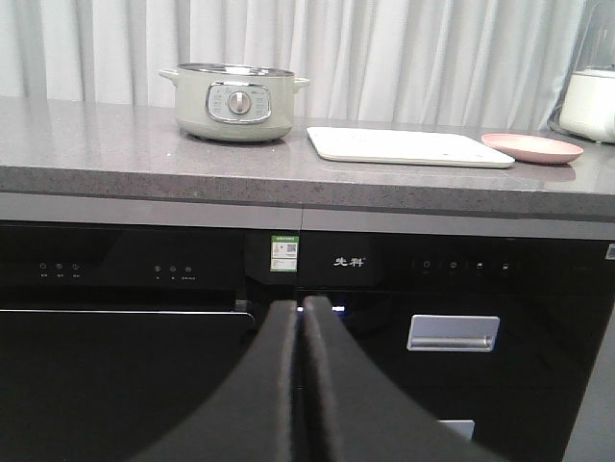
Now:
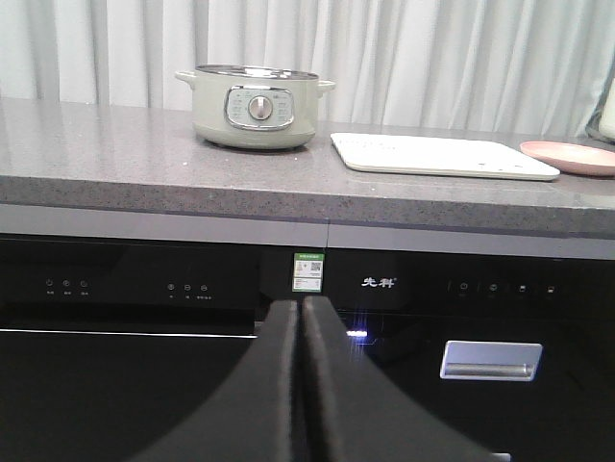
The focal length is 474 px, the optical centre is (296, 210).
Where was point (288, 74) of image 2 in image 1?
[266, 72]
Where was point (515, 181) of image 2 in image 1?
[473, 169]
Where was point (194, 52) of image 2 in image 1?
[177, 51]
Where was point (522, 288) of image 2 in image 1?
[479, 265]
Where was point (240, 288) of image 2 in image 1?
[222, 269]
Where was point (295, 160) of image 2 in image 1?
[272, 151]
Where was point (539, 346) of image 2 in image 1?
[497, 318]
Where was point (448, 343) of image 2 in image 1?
[413, 317]
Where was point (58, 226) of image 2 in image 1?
[51, 212]
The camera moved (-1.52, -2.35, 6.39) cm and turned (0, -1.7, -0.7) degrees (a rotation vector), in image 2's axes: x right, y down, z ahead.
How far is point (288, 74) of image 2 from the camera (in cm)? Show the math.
Match in image 1: (266, 72)
Lens distortion: small
Without the rotation = (266, 72) rotated by (0, 1.7, 0.7) degrees = (282, 72)
Parallax in x = 282 - 288 = -6 px, too small to triangulate
Depth ≈ 99.3 cm
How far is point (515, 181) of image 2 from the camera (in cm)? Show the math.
Match in image 1: (473, 169)
Lens distortion: small
Without the rotation = (473, 169) rotated by (0, 1.7, 0.7) degrees = (490, 171)
Parallax in x = 490 - 515 = -25 px
Pixels from centre = 490 - 296 = 194 px
Depth = (focal length × move right - pixels from centre × move ahead) / parallax = (474 × (-1.52) - 194 × 6.39) / (-25) = (-720.48 - 1239.66) / (-25) = -1960.14 / (-25) = 78.4 cm
